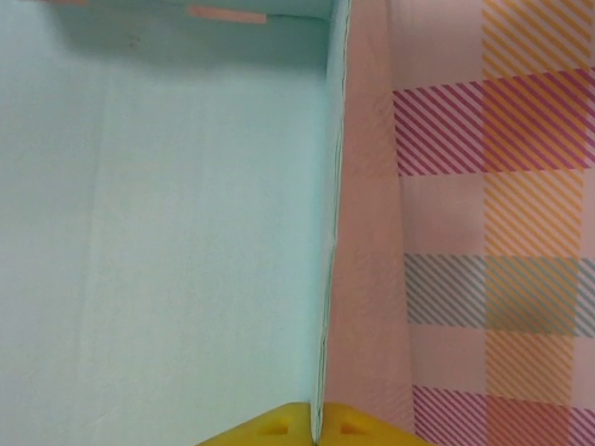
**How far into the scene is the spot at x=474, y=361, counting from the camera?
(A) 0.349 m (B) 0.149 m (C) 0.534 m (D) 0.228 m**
C

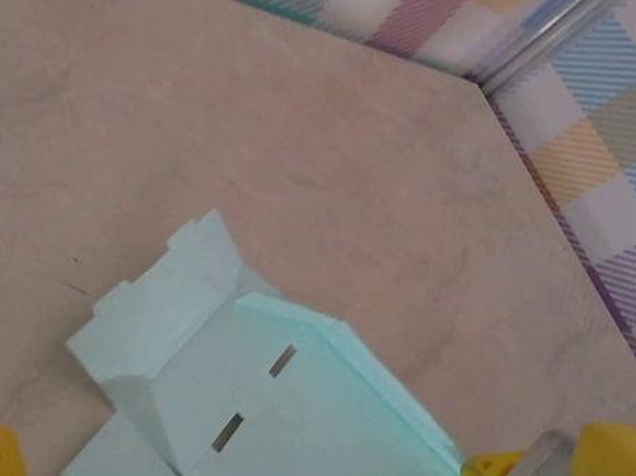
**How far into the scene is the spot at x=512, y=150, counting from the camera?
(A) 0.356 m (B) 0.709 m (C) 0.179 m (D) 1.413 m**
B

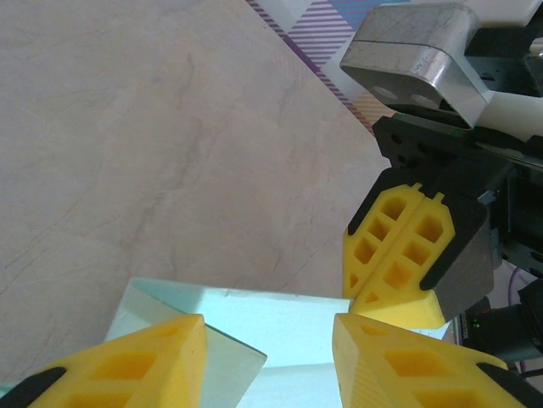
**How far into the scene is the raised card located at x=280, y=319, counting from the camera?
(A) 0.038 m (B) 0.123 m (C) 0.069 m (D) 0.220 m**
B

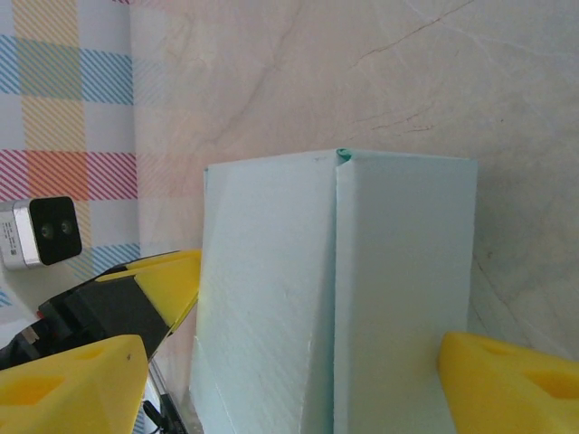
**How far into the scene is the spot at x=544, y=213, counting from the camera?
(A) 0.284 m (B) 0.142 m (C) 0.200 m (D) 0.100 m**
D

